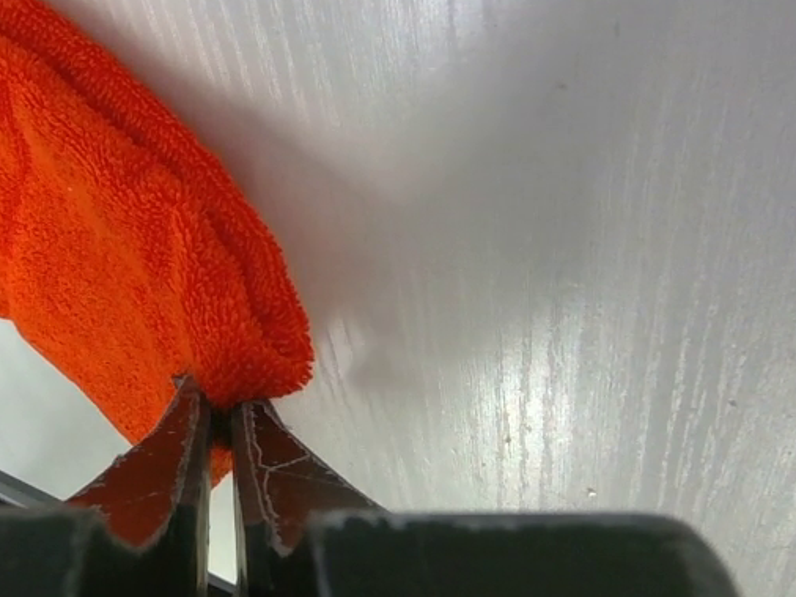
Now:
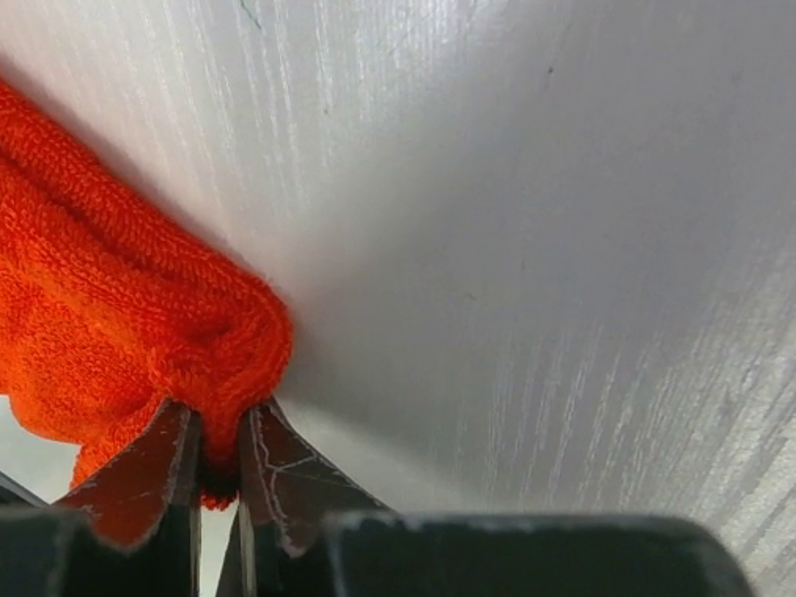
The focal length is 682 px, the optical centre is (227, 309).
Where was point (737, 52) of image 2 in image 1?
out of view
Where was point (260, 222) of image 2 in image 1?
[332, 71]
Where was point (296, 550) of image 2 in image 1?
on the gripper
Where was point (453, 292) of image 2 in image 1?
[543, 84]
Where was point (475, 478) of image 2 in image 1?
[576, 317]
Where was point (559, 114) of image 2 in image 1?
out of view
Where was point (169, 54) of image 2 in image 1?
out of view
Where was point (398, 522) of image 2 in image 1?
on the gripper
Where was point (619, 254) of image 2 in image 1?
out of view
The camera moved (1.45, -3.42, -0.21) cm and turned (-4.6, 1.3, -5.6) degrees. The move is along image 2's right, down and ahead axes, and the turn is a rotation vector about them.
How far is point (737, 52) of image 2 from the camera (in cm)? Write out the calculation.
In image 1: out of view, so can't triangulate
Estimated depth ≈ 6.1 cm
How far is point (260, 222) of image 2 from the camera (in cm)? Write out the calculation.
In image 1: (332, 71)
Lens distortion: small
Corrected for the turn = (332, 71) rotated by (4.6, -1.3, 5.6) degrees = (345, 20)
Disparity in y = 20 − 222 = -202 px
Pixels from centre = 20 − 309 = -289 px
Depth = (focal length × move down − pixels from centre × move ahead) / disparity = (682 × (-3.42) − (-289) × (-0.21)) / (-202) = (-2332.44 − 60.69) / (-202) = -2393.13 / (-202) = 11.8 cm
